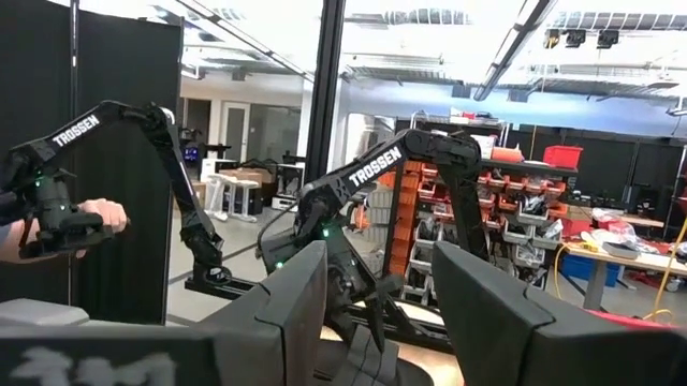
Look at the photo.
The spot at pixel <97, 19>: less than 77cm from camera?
No.

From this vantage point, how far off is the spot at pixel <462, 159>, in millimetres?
About 560mm from the camera.

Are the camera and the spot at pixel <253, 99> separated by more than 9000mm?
No.

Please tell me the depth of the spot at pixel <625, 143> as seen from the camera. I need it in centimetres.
The depth is 402.1cm.

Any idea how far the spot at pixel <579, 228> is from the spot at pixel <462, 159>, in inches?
approx 83.8in

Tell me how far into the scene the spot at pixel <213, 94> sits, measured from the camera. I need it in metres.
Its depth is about 5.178m.

